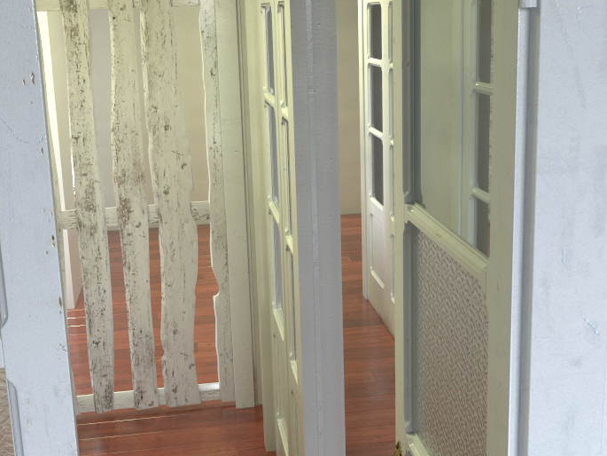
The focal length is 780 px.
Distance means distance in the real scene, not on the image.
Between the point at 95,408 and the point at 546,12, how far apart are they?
3.56 metres

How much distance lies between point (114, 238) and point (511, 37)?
6461 mm

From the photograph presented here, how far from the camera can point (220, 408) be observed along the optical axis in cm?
401

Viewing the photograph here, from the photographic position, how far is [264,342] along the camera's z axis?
3.48 meters

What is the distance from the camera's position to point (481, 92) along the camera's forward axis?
1015 mm

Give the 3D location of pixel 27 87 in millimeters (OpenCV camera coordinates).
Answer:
(-279, -141, 774)

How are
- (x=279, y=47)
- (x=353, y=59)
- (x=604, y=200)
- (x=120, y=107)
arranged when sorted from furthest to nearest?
(x=353, y=59) > (x=120, y=107) > (x=279, y=47) > (x=604, y=200)

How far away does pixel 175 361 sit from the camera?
3.94 meters

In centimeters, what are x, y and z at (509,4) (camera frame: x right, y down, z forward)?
(23, -25, 87)

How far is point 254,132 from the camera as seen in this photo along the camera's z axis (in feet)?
10.6

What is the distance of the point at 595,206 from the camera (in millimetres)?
898

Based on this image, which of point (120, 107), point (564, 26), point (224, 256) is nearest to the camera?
point (564, 26)

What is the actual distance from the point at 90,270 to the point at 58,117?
1732 millimetres

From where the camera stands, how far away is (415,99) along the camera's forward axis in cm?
130

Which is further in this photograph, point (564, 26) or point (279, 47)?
point (279, 47)

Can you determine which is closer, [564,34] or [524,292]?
[564,34]

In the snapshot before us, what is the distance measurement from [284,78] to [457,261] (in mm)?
1547

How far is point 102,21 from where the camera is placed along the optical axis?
6772 millimetres

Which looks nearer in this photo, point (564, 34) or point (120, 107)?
point (564, 34)

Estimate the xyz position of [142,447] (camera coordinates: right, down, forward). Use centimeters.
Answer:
(-74, 101, 368)

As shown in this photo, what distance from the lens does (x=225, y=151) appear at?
365cm

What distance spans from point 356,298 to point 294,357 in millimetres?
2656

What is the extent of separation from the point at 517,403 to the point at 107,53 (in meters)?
6.45
